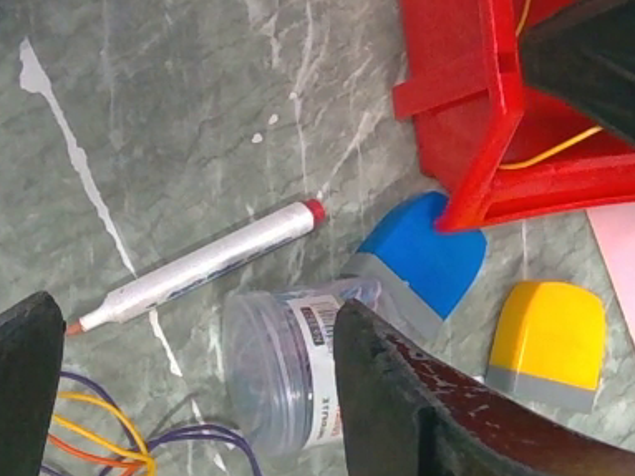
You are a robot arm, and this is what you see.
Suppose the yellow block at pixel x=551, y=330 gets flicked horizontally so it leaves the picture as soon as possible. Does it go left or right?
right

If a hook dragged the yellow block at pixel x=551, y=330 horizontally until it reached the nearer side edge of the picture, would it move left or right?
right

